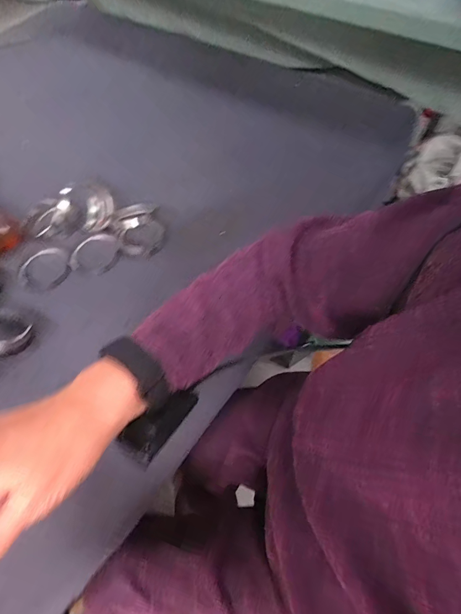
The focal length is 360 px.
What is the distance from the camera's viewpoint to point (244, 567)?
1.378 feet

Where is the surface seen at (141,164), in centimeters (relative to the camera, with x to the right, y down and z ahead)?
(-26.0, -41.8, 104.4)

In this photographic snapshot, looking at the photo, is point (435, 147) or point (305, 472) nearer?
point (305, 472)

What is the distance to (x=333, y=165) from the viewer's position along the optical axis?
0.759 metres

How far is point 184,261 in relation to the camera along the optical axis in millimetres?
528

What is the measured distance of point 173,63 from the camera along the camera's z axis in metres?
0.775

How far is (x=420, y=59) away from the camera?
1.665 ft

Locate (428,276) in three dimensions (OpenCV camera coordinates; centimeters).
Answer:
(11.9, -1.8, 21.4)

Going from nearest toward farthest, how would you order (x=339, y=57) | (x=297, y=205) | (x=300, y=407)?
(x=300, y=407)
(x=339, y=57)
(x=297, y=205)

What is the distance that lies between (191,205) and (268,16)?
0.565 metres

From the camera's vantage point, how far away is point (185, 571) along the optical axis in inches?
16.10

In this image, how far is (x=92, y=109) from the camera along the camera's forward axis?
959 mm

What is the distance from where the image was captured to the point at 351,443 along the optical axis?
26.3cm

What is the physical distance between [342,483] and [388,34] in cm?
55.7

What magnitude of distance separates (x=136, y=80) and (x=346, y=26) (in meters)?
0.542

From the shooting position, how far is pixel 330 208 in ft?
3.054

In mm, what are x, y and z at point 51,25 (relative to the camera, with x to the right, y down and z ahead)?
(-397, -623, 787)

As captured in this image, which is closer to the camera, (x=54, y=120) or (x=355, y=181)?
(x=355, y=181)

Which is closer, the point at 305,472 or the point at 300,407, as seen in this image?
the point at 305,472

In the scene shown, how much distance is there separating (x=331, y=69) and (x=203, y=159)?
14.48 inches

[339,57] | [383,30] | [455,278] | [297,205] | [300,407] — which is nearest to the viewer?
[455,278]

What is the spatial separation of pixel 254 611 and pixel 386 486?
304mm

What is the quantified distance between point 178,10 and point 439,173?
2.133 feet
